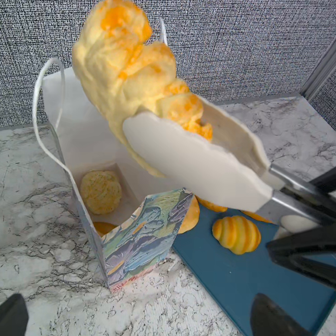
**Is the gripper pointing at the paper bag at pixel (138,242) tightly enough, meaning within 4.9 cm? Reply YES or NO.**
NO

**How far the fingers are from the pastry at pixel (125,62)? Answer in centimetres. Use a full sentence.**
The separation between the fingertips and the pastry at pixel (125,62) measures 11.6 cm.

**Can you tell how far the paper bag at pixel (138,242) is from the camera? Answer in centimetres. Use a full sentence.**
The estimated depth of the paper bag at pixel (138,242) from the camera is 26.8 cm.

